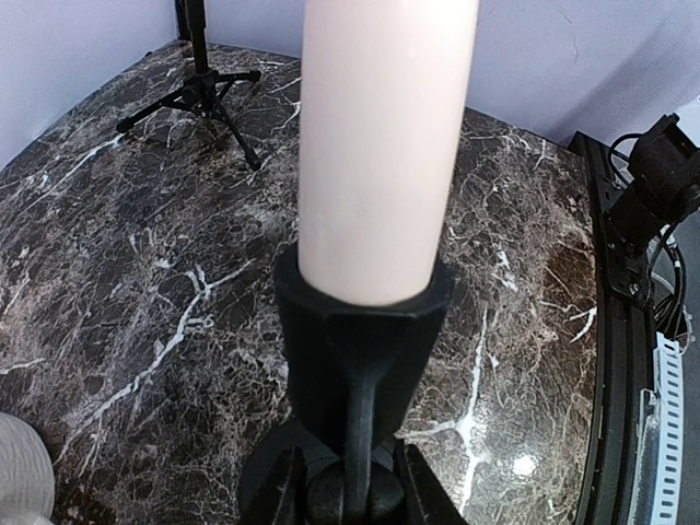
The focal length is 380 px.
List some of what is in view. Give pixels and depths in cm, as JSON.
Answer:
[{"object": "black clip", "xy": [361, 339], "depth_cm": 7.3}, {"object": "joint", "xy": [348, 492], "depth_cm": 6.7}]

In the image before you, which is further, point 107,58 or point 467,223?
point 107,58

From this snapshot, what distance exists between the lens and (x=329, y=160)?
0.214ft

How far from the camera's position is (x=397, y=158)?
0.06m

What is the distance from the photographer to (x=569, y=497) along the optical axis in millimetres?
205

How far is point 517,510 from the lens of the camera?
0.20m

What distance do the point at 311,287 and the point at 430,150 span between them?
1.44 inches

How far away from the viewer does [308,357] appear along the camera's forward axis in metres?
0.08

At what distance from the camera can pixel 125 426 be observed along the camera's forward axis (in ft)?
0.69

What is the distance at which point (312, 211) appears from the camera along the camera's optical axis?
0.07 metres

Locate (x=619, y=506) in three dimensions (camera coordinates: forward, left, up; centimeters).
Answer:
(19.6, -22.2, -19.3)

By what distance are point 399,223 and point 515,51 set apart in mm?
538

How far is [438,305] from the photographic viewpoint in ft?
0.25

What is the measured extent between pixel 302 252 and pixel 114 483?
0.762ft

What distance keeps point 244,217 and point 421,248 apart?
0.27 meters

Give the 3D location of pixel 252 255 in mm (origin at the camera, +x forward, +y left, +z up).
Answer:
(301, 73, 7)

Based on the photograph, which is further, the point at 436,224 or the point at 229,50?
the point at 229,50

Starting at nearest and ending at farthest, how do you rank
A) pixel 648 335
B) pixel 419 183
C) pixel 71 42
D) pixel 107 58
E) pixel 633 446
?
pixel 419 183
pixel 633 446
pixel 648 335
pixel 71 42
pixel 107 58
